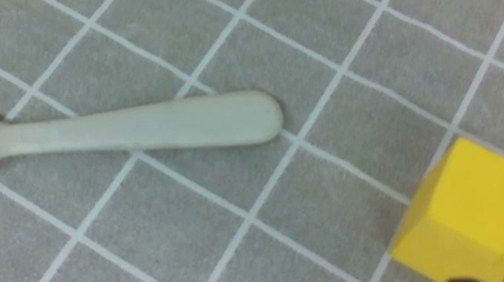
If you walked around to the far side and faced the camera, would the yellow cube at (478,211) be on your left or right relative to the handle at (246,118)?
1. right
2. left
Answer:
2
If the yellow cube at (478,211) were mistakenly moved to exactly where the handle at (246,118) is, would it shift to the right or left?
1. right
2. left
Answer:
2
